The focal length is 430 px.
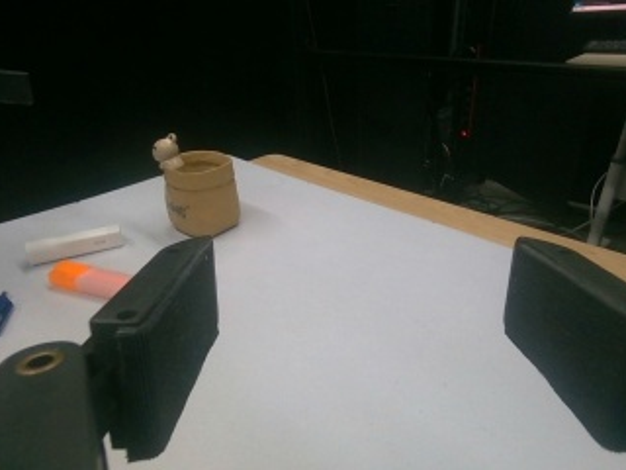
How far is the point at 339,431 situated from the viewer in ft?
0.820

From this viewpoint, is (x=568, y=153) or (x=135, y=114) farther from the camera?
(x=568, y=153)

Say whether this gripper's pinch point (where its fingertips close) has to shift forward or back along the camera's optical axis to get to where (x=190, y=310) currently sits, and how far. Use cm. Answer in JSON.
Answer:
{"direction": "back", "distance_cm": 2.9}

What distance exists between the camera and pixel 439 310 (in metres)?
0.346

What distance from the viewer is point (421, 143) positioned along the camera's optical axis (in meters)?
1.688

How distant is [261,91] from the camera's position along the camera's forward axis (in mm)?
1497

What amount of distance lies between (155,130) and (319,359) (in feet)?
3.583

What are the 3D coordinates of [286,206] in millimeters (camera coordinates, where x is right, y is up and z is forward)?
(-33, 36, 538)

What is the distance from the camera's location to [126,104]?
113.3 centimetres

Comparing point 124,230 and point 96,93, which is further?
point 96,93

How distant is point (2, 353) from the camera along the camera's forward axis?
0.320m

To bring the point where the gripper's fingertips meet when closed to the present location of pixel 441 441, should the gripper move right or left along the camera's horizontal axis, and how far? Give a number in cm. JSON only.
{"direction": "right", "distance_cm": 6.4}

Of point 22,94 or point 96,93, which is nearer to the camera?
point 22,94

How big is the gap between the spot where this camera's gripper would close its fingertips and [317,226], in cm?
37.5

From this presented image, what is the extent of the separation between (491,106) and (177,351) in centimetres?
220.0

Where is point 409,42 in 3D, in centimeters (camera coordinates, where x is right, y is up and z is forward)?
(34.7, 69.0, 151.4)

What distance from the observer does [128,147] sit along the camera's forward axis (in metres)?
1.164

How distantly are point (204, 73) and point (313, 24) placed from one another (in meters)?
0.506

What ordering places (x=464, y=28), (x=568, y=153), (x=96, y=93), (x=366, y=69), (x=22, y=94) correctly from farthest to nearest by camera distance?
(x=464, y=28) → (x=568, y=153) → (x=366, y=69) → (x=96, y=93) → (x=22, y=94)

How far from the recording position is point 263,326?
1.105ft

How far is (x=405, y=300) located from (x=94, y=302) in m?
0.271

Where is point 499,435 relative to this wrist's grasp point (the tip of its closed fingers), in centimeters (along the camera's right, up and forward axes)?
(9.8, -10.9, 13.1)

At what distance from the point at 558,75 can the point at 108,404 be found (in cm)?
117.9

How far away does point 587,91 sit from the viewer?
1.516m

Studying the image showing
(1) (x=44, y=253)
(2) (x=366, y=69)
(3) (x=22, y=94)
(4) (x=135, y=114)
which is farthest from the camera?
(2) (x=366, y=69)

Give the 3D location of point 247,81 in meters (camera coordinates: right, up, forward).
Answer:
(-0.221, 0.520, 1.437)

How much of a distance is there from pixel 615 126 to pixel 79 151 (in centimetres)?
180.5
